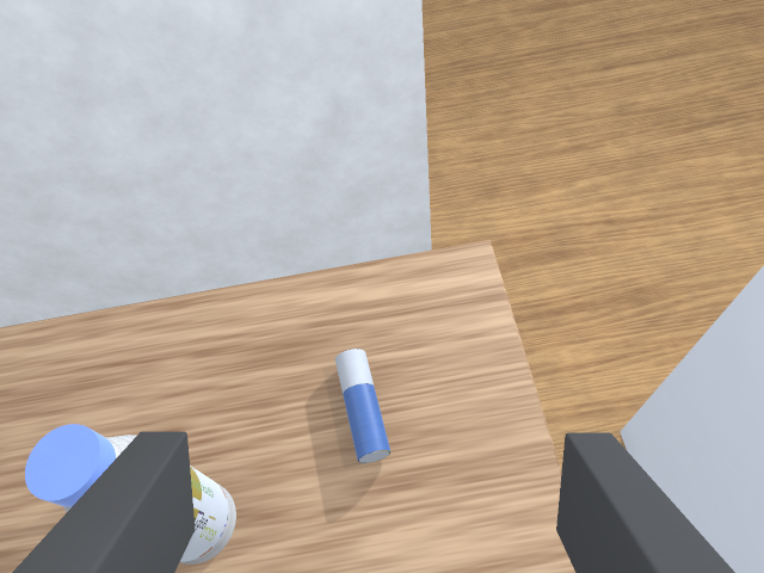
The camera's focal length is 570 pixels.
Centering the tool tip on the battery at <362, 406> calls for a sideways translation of 0.4 inches left.
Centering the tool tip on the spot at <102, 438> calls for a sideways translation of 4.5 inches left.
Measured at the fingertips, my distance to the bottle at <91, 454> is 6.4 inches.
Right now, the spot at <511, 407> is 10.7 inches from the gripper tips.
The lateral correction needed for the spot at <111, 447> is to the left.
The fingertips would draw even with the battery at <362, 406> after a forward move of 9.0 inches.
